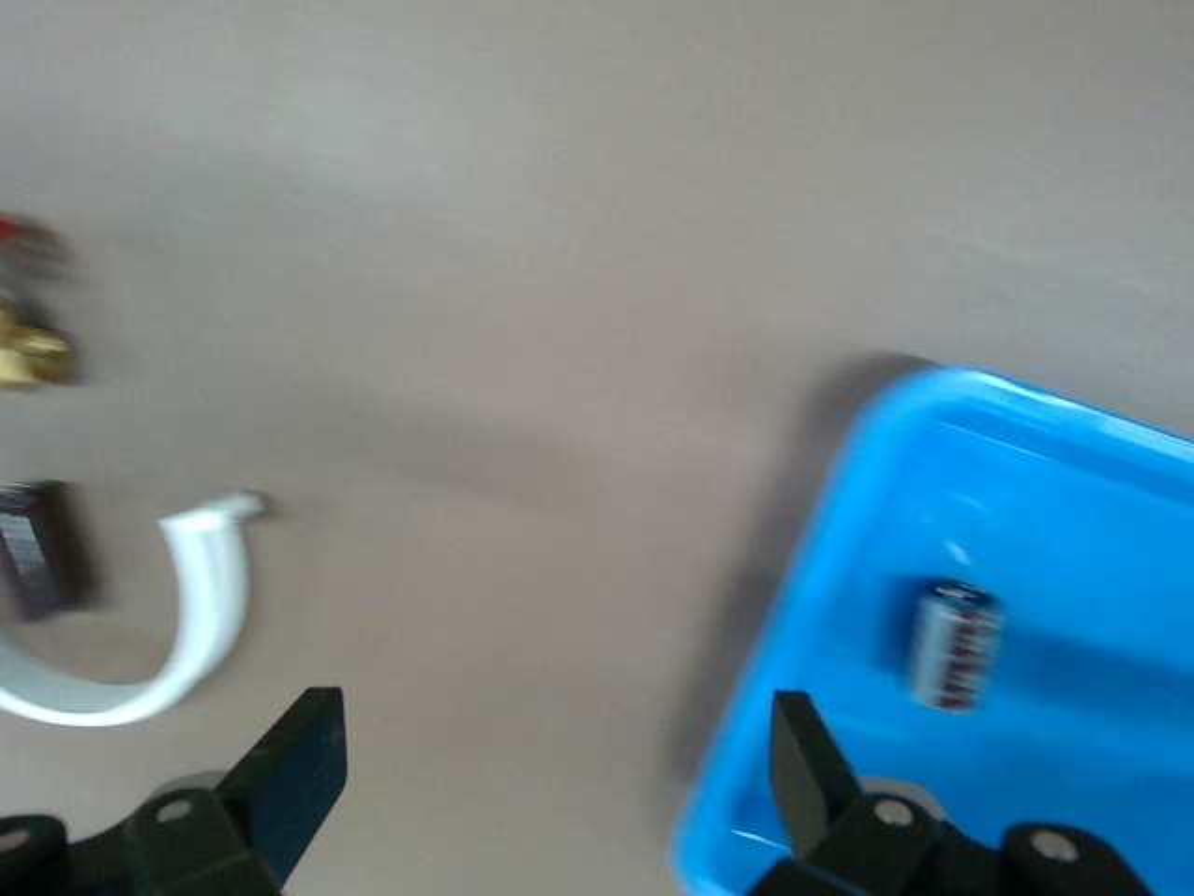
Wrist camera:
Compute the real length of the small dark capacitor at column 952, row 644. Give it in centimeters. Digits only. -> 5.1
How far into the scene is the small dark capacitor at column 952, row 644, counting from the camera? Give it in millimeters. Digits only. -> 282
